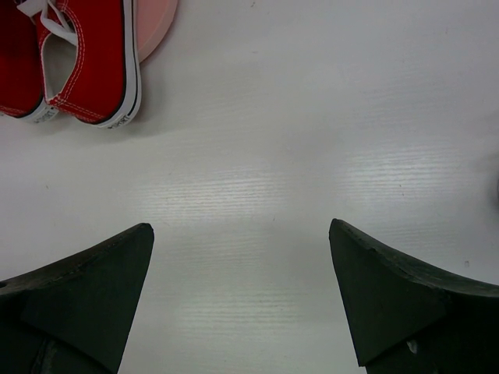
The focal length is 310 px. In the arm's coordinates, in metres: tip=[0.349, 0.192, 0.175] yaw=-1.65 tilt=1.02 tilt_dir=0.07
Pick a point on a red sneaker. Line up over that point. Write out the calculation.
Red sneaker: pixel (21, 93)
Where the gripper would land: (283, 228)
Offset right in the picture ≈ -0.231 m
Offset up in the picture ≈ 0.126 m
Picture right, in the arm's axes = (cos(yaw), sin(yaw)) = (cos(-1.65), sin(-1.65)) = (-0.079, -0.997)
Picture up, in the arm's axes = (-sin(yaw), cos(yaw)) = (0.997, -0.079)
Move = offset right × picture right + offset up × picture up = -0.231 × (-0.079, -0.997) + 0.126 × (0.997, -0.079) = (0.144, 0.220) m
New position = tip + move = (0.349, 0.192) + (0.144, 0.220) = (0.493, 0.412) m
Distance to move = √(0.144² + 0.220²) = 0.263 m
Lined up already (within 0.02 m)? 0.263 ≥ 0.02, so no
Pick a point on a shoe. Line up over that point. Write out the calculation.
Shoe: pixel (90, 33)
Where the gripper would land: (283, 228)
Offset right in the picture ≈ -0.142 m
Offset up in the picture ≈ 0.160 m
Picture right, in the arm's axes = (cos(yaw), sin(yaw)) = (cos(-1.65), sin(-1.65)) = (-0.079, -0.997)
Picture up, in the arm's axes = (-sin(yaw), cos(yaw)) = (0.997, -0.079)
Move = offset right × picture right + offset up × picture up = -0.142 × (-0.079, -0.997) + 0.160 × (0.997, -0.079) = (0.171, 0.129) m
New position = tip + move = (0.349, 0.192) + (0.171, 0.129) = (0.520, 0.321) m
Distance to move = √(0.171² + 0.129²) = 0.214 m
Lined up already (within 0.02 m)? 0.214 ≥ 0.02, so no
